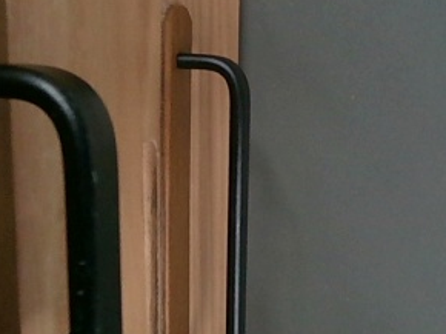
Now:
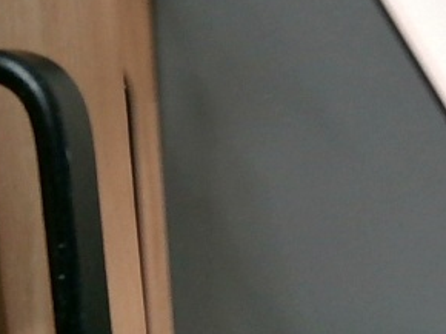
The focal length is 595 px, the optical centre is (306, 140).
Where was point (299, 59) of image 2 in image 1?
[387, 62]
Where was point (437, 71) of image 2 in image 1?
out of view
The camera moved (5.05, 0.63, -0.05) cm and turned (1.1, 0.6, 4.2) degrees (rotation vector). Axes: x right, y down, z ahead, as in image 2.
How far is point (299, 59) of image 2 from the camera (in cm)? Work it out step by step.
In image 1: (387, 62)
Lens distortion: small
With the camera's turn undone = (387, 62) rotated by (-1.1, -0.6, -4.2) degrees = (375, 68)
Shift in x = 375 - 299 = 76 px
Pixels from centre = 375 - 306 = 69 px
Depth = (focal length · move right - pixels from centre · move ahead) / shift = (595 · 5.05 - 69 · (-0.05)) / 76 = (3004.75 - (-3.45)) / 76 = 3008.2 / 76 = 39.6 cm
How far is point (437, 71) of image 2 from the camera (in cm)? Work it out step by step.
In image 1: out of view, so can't triangulate
Depth by eye ≈ 37.9 cm
